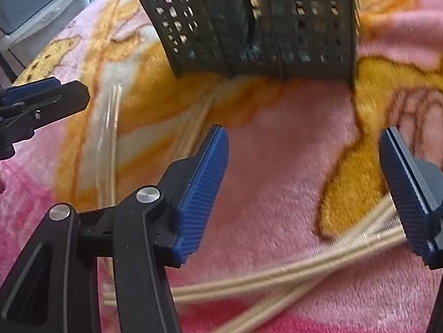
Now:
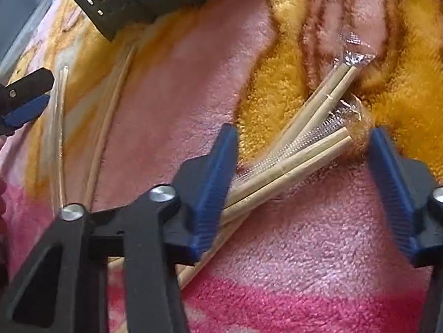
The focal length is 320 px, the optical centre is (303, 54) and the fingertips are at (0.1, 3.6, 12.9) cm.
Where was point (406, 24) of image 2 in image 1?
out of view
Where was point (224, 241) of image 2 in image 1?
[308, 289]
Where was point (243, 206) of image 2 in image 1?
[328, 267]
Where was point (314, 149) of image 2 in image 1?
[392, 233]
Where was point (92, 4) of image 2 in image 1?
[171, 40]
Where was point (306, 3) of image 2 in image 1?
[385, 112]
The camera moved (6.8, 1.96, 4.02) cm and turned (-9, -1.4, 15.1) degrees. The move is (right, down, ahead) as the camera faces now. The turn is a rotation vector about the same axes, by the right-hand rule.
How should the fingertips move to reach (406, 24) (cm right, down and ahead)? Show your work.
Same point in image 1: out of view, so can't triangulate
Depth ≈ 15.0 cm
Right of the camera ≈ 5.0 cm
Down from the camera ≈ -1.5 cm
From the fingertips = (right, down, depth) − fingertips = (5.0, -1.5, 15.0) − (0.1, 3.6, 12.9) = (4.9, -5.1, 2.1) cm
Between the fingers? no
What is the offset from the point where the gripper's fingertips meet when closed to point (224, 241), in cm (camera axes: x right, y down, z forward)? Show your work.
Same point in image 1: (308, 289)
Lens distortion: too large to triangulate
Depth ≈ 11.2 cm
Right of the camera ≈ -3.2 cm
Down from the camera ≈ 7.7 cm
From the fingertips = (right, down, depth) − fingertips = (-3.2, 7.7, 11.2) − (0.1, 3.6, 12.9) = (-3.3, 4.1, -1.7) cm
Between the fingers? no
